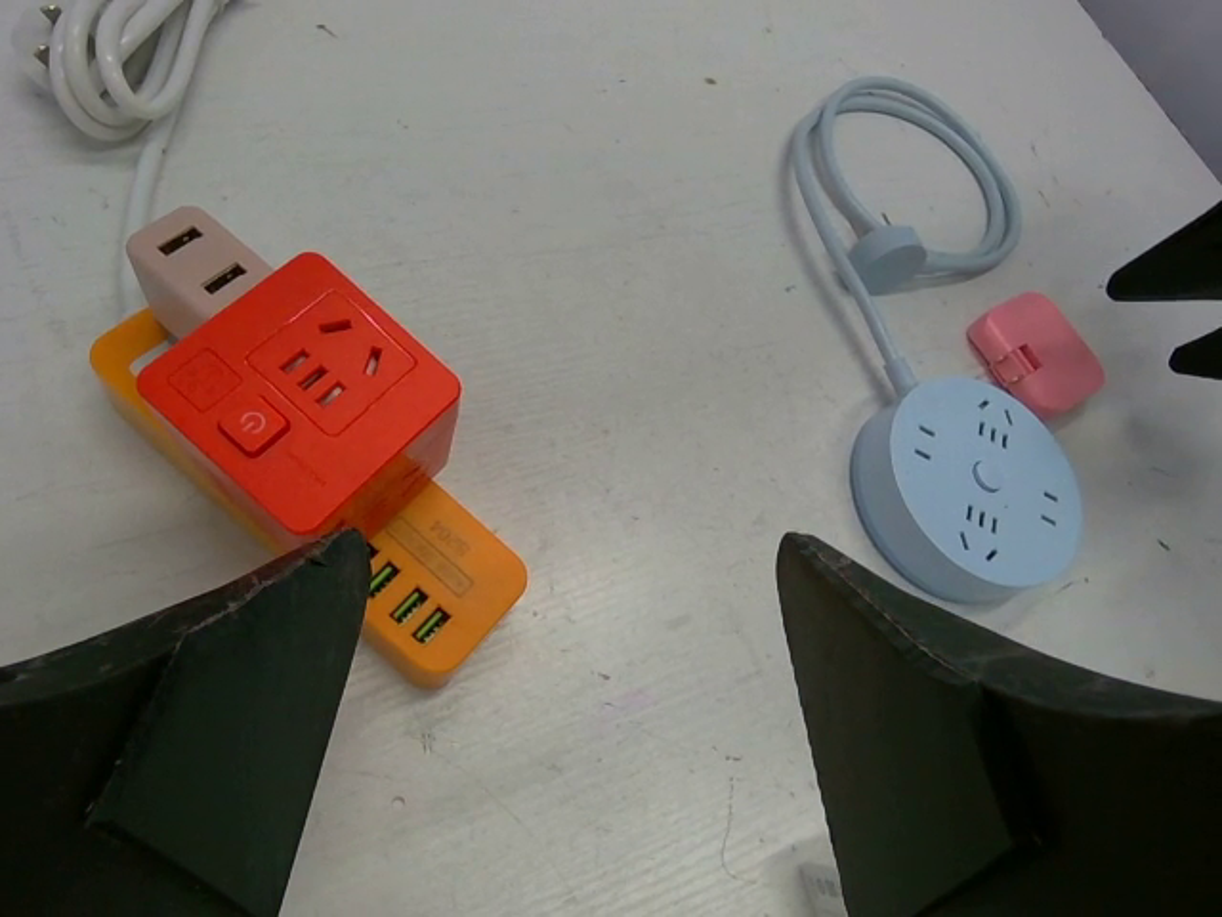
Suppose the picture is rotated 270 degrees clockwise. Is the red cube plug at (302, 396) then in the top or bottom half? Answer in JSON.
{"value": "bottom"}
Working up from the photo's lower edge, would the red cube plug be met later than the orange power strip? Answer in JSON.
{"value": "yes"}
